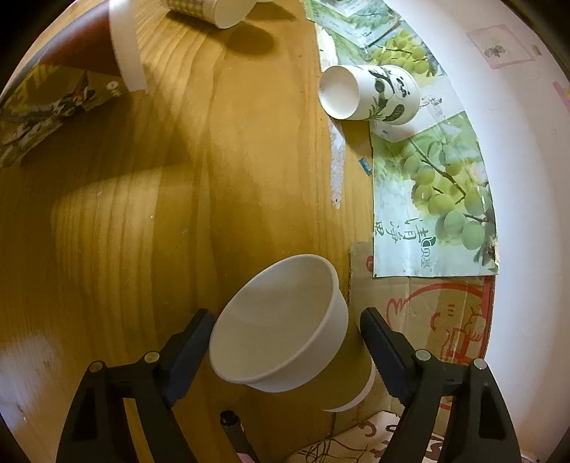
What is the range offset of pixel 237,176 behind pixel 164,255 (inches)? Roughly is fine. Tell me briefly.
The range offset of pixel 237,176 beyond pixel 164,255 is 1 inch.
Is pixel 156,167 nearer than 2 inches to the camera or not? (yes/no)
no
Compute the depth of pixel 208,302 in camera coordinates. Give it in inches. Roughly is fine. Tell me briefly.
Pixel 208,302 sits 5 inches from the camera.
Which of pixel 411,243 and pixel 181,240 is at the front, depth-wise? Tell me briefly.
Pixel 411,243 and pixel 181,240 differ in depth, and the closer of them is pixel 181,240.
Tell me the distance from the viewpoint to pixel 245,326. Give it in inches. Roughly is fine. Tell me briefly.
Pixel 245,326 has a depth from the camera of 4 inches.
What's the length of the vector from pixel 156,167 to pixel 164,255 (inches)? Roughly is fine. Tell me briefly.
Measured point to point, pixel 156,167 and pixel 164,255 are 2 inches apart.
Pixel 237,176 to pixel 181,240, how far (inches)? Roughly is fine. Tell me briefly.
Measured in 3D, the distance from pixel 237,176 to pixel 181,240 is 2 inches.
